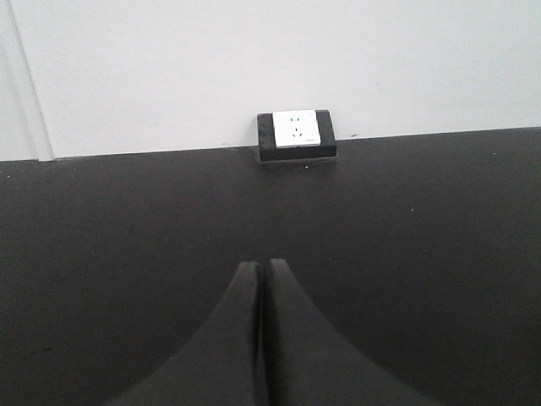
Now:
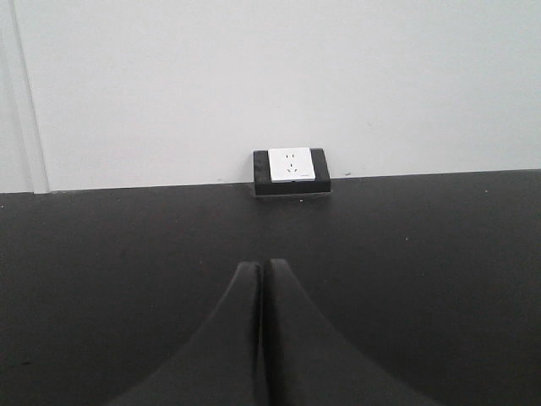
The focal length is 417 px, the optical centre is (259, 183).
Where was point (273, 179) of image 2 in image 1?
[278, 145]
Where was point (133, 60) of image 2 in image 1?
[129, 21]
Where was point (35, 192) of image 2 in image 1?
[40, 159]
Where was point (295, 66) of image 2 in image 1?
[300, 23]
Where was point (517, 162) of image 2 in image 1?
[528, 119]
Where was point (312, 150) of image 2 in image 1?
[317, 112]
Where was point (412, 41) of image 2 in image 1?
out of view
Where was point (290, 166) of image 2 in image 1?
[295, 130]
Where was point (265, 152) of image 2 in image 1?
[270, 116]
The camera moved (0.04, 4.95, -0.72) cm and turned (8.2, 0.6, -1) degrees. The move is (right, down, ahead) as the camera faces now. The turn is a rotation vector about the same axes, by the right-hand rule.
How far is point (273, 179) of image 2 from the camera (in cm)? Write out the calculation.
Match in image 1: (278, 145)
Lens distortion: small
Corrected for the turn = (278, 145) rotated by (-8.2, -0.6, 1) degrees = (274, 205)
Shift in y = 205 − 179 = 26 px
Pixels from centre = 205 − 183 = 22 px
Depth = (focal length × move down − pixels from centre × move ahead) / shift = (417 × 4.95 − 22 × (-0.72)) / 26 = (2064.15 − (-15.84)) / 26 = 2079.99 / 26 = 80.0 cm
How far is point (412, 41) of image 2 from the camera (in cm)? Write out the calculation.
Match in image 1: out of view, so can't triangulate
Depth ≈ 82.2 cm
